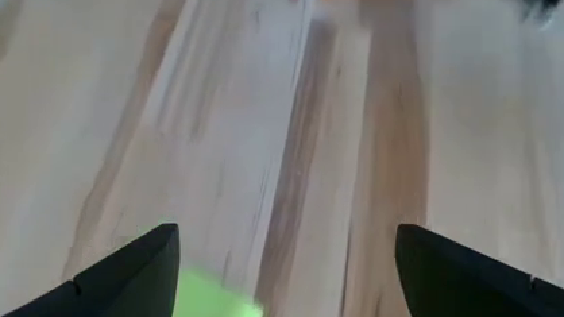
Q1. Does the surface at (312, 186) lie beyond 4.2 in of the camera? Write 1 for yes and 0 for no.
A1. 1

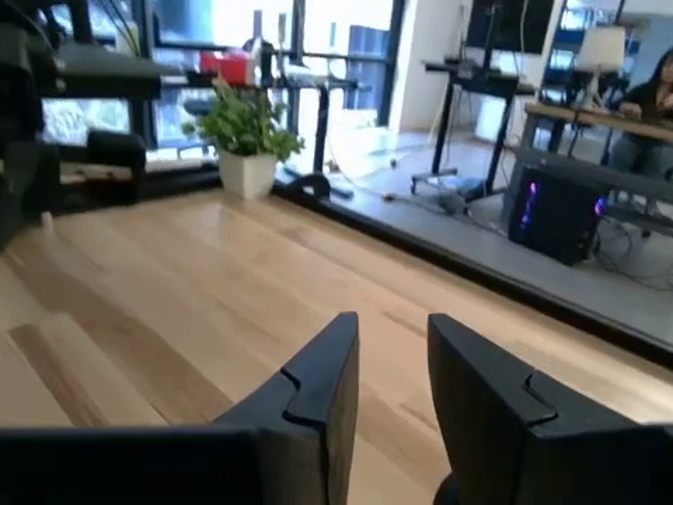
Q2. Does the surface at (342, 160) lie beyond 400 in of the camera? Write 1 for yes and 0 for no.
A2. 0

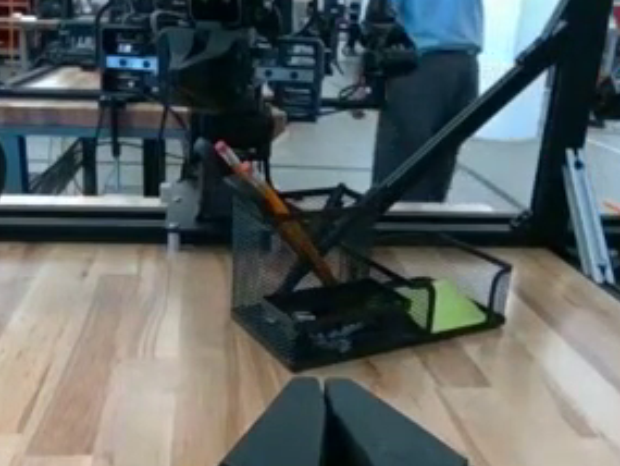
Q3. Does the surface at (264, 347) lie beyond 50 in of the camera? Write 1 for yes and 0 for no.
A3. 0

